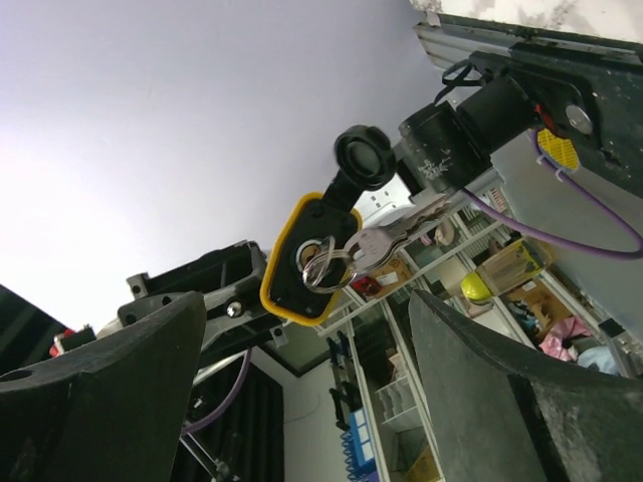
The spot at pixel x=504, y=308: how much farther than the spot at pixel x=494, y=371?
roughly 2016 mm
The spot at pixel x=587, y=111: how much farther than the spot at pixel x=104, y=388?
roughly 234 mm
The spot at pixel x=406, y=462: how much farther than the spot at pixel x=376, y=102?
roughly 1324 mm
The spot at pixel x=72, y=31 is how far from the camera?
roughly 558 mm
